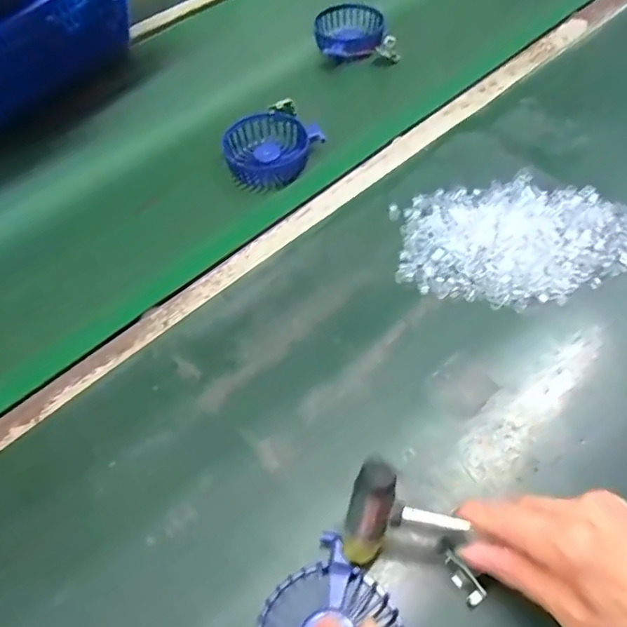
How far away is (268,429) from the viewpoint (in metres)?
0.40

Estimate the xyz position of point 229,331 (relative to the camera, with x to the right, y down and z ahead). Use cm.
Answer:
(-6.9, 1.5, 44.8)

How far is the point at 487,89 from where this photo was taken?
61.9 cm

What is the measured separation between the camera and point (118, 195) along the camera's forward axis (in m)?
0.82

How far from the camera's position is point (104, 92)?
770 millimetres

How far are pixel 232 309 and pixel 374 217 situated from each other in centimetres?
16.1

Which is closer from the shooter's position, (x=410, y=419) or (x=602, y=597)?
(x=602, y=597)

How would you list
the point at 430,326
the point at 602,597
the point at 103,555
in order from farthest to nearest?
the point at 430,326 → the point at 103,555 → the point at 602,597

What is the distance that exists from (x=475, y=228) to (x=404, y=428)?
19.6 centimetres

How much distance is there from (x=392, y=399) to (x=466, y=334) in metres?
0.08

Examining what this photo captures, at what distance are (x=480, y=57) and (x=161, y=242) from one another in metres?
0.60

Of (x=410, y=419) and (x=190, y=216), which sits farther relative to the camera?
(x=190, y=216)

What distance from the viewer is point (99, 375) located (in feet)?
1.42

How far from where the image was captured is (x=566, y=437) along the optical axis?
385 millimetres

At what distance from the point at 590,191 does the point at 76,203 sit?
2.167ft

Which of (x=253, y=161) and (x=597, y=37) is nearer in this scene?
(x=253, y=161)

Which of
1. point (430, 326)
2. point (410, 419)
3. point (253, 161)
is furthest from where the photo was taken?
point (253, 161)

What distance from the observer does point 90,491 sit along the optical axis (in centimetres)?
37.7

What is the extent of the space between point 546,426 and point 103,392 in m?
0.33

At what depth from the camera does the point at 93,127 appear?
0.78 m

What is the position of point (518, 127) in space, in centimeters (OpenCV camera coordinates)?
(22.2, -20.1, 59.0)

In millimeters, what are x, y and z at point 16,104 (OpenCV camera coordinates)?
(-370, -260, 678)

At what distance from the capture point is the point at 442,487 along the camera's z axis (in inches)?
14.59
